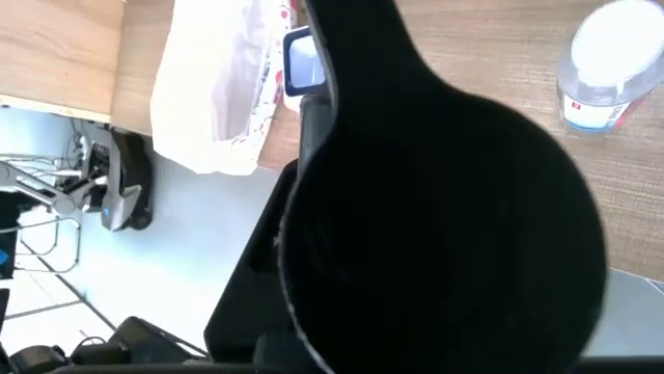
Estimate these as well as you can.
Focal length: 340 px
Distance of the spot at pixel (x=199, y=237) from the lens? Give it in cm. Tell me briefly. From the lens, the spot at pixel (x=199, y=237) is about 178 centimeters away.
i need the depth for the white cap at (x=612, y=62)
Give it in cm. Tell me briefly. Along the camera's viewing axis, the white cap at (x=612, y=62) is 19 centimeters out.
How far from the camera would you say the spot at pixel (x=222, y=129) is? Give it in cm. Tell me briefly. In this image, the depth of the spot at pixel (x=222, y=129) is roughly 65 centimeters.
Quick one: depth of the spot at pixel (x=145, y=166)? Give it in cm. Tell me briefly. Along the camera's viewing axis, the spot at pixel (x=145, y=166) is 198 centimeters out.
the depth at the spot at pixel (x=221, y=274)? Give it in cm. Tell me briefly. The range from the camera to the spot at pixel (x=221, y=274) is 167 centimeters.
